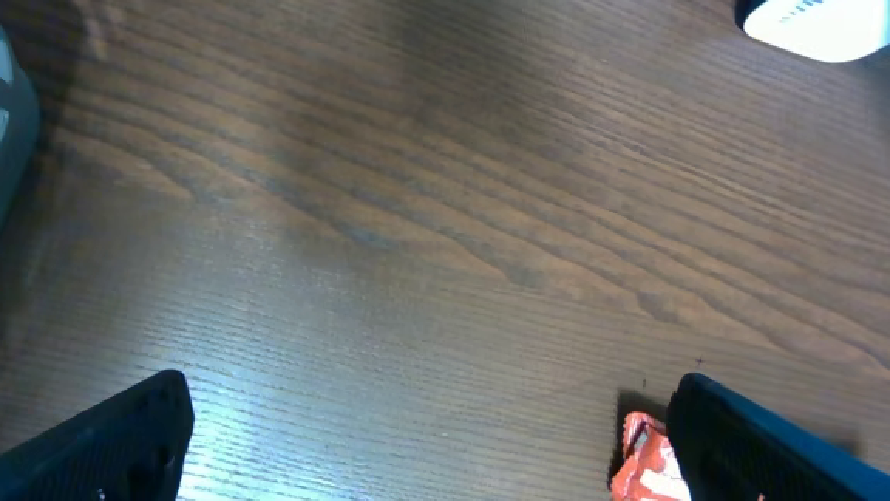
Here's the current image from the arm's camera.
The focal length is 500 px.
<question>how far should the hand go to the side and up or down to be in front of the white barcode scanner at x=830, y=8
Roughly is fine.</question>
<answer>Aligning the claw with the white barcode scanner at x=830, y=8 in the tool frame takes 226 mm right and 58 mm up.</answer>
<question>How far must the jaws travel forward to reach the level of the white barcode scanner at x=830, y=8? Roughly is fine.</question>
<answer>Along the tool axis, the white barcode scanner at x=830, y=8 sits beyond the tool tip by 233 mm.</answer>
